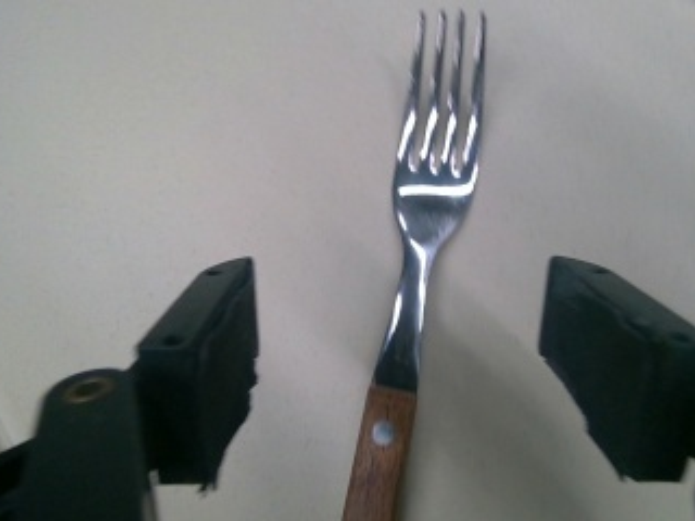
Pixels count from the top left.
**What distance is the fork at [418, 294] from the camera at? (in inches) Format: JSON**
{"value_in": 5.4}

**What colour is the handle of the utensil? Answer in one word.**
Brown

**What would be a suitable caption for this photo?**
A fork lies on a plain surface between two gripper fingers.

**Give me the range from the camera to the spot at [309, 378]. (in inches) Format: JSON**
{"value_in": 5.6}

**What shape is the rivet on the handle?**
The rivet is round.

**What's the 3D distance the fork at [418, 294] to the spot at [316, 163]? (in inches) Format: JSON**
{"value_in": 2.1}

